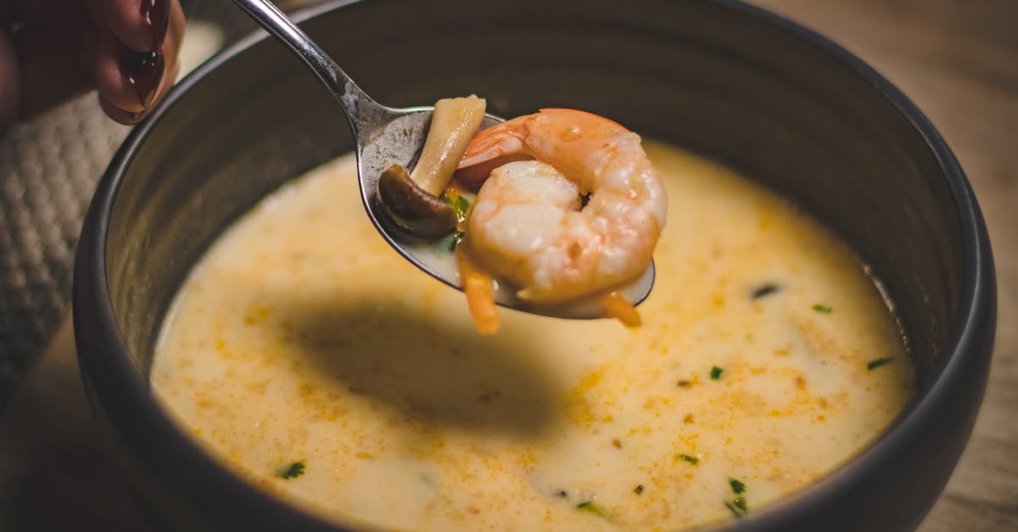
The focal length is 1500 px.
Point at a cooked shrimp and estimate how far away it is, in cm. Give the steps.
Position in the image: (555, 211)
Endpoints: (463, 158), (652, 246)
Apparent size = sqrt((652 - 463)^2 + (246 - 158)^2) = 208 px
Physical size: about 3.8 cm
Depth = focal length * physical size / apparent size = 1500 * 3.8 / 208 = 27.4 cm
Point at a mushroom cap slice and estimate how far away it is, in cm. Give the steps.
Position in the image: (413, 205)
Endpoints: (378, 177), (448, 232)
Apparent size = sqrt((448 - 378)^2 + (232 - 177)^2) = 89 px
Physical size: about 1.7 cm
Depth = focal length * physical size / apparent size = 1500 * 1.7 / 89 = 28.7 cm
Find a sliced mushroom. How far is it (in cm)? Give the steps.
Position in the image: (432, 170)
Endpoints: (403, 229), (472, 95)
Apparent size = sqrt((472 - 403)^2 + (229 - 95)^2) = 151 px
Physical size: about 2.9 cm
Depth = focal length * physical size / apparent size = 1500 * 2.9 / 151 = 28.8 cm
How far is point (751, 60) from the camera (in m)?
0.34
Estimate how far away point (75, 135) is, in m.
0.37
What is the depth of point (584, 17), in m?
0.35
